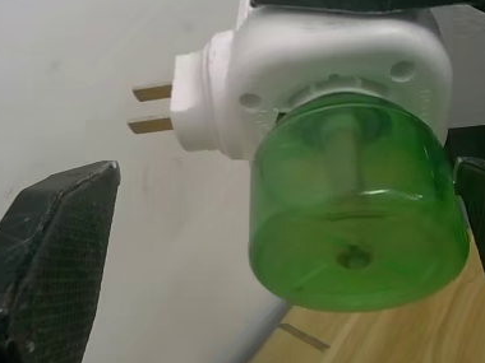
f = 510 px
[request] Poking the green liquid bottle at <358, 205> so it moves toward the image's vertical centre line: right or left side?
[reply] right
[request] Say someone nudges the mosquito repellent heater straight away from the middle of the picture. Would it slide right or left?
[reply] right
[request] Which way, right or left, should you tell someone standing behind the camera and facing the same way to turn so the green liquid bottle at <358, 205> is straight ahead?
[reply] right
